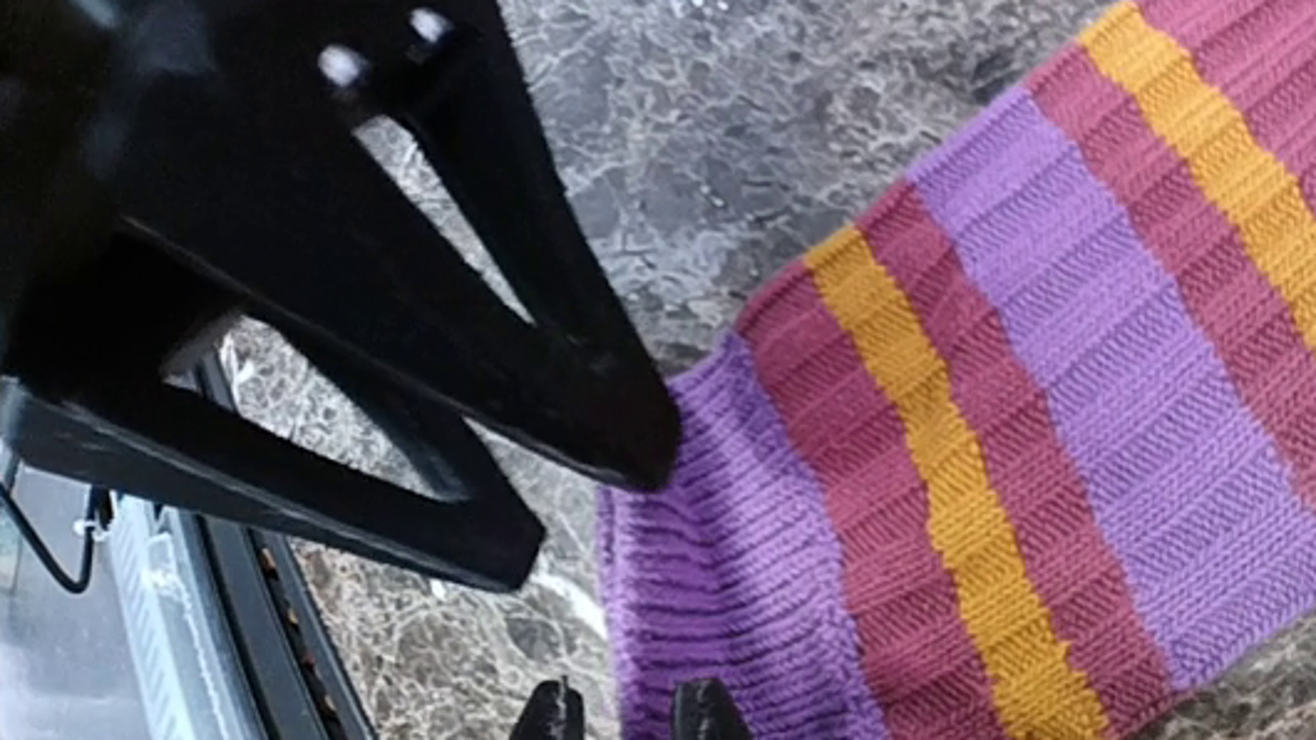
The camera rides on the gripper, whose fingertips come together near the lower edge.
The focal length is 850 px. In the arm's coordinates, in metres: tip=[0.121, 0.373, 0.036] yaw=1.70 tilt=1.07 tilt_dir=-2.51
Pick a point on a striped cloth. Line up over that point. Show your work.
Striped cloth: pixel (1081, 415)
Going straight down, the gripper lands at: (728, 708)
Error right in the image ≈ 0.053 m
Error up in the image ≈ 0.032 m
Image right, in the arm's axes = (cos(yaw), sin(yaw)) = (cos(1.70), sin(1.70)) = (-0.129, 0.992)
Image up, in the arm's axes = (-sin(yaw), cos(yaw)) = (-0.992, -0.129)
Move = error right · image right + error up · image up = 0.053 · (-0.129, 0.992) + 0.032 · (-0.992, -0.129) = (-0.039, 0.048) m
Target = tip + move = (0.121, 0.373) + (-0.039, 0.048) = (0.082, 0.421) m
Length of the move = √((-0.039)² + 0.048²) = 0.062 m
Lined up to begin with (within 0.02 m)? 0.062 ≥ 0.02, so no
